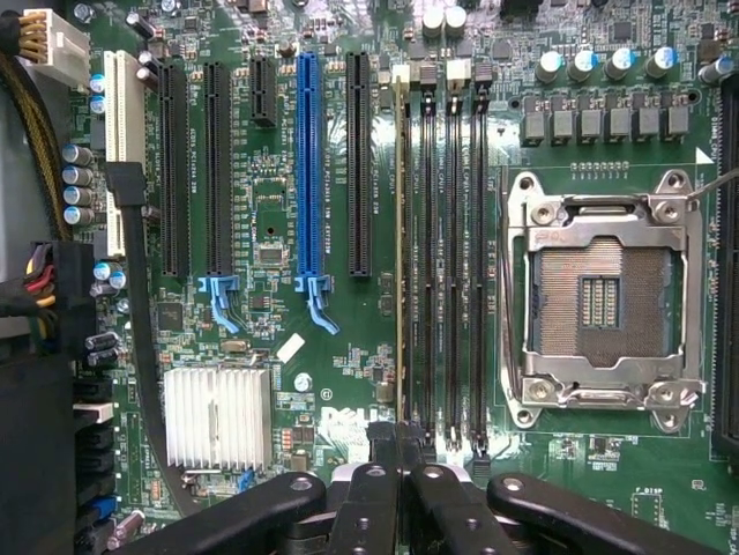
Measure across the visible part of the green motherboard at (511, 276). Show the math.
Real span ≈ 23.6 cm
Edges: (150, 276), (718, 276)
Span in the image = 718 - 150 = 568 px
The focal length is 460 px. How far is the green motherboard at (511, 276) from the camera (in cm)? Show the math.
Distance from the camera = focal length × real span / span in the image = 460 × 23.6 / 568 = 19.1 cm
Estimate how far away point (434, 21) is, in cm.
17.7
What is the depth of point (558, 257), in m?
0.179
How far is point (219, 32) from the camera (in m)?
0.196
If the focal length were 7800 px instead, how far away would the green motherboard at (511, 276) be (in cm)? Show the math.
Distance from the camera = focal length × real span / span in the image = 7800 × 23.6 / 568 = 324.1 cm
